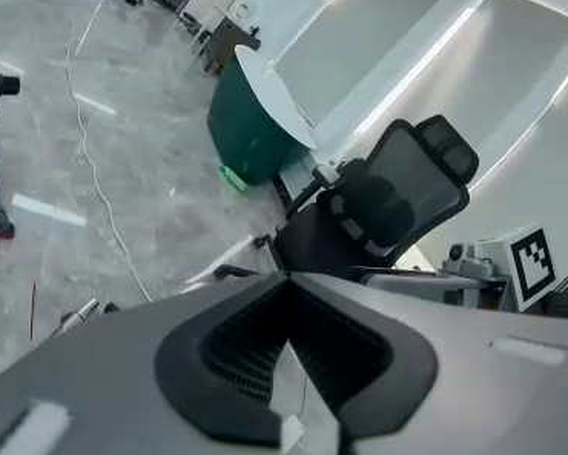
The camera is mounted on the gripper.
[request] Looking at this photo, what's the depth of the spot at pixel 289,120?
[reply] 1.47 m
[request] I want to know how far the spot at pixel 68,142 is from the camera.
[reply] 0.74 m
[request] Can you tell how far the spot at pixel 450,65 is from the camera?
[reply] 1.18 m
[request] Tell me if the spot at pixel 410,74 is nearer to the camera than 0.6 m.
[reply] No
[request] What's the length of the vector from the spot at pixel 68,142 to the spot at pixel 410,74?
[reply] 2.19 m
